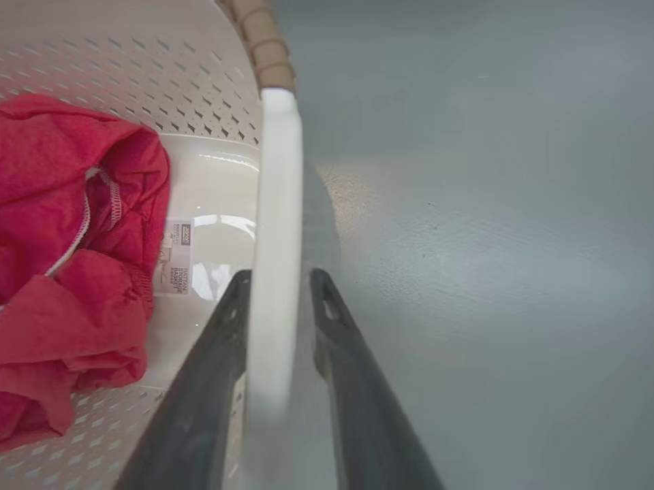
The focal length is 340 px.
What's the z-distance of the point at <204, 307> from the camera? (in m)
Answer:
around 0.203 metres
depth of the point at <7, 69>
(in m)
Answer:
around 0.169 metres
what is distance of the point at <54, 400> to the camera
(in m)
Answer:
around 0.146 metres
